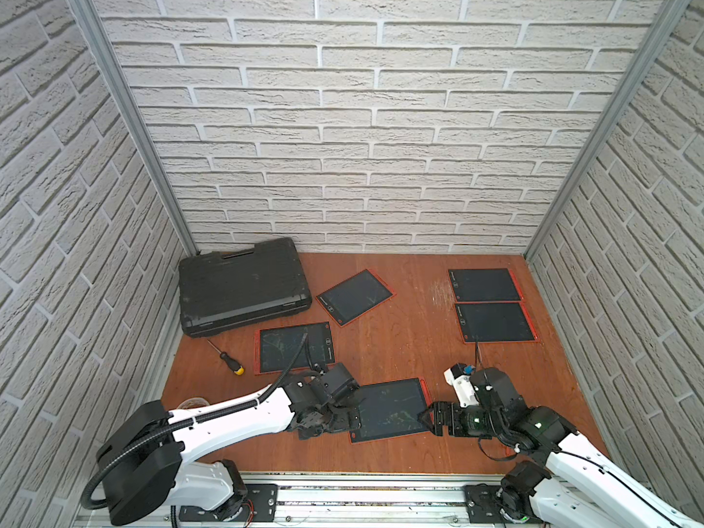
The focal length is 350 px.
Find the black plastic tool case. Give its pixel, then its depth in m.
(261, 283), 1.057 m
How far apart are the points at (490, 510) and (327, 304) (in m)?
0.655
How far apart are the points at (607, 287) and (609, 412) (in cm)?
31.8
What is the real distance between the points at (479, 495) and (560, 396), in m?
0.357
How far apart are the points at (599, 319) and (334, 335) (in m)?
0.709
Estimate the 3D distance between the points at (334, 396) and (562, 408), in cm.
64.2
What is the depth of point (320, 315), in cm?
107.0
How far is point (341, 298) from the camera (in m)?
1.110
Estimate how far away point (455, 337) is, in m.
1.028
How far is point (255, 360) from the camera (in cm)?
97.0
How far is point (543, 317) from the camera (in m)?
1.069
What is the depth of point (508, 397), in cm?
61.6
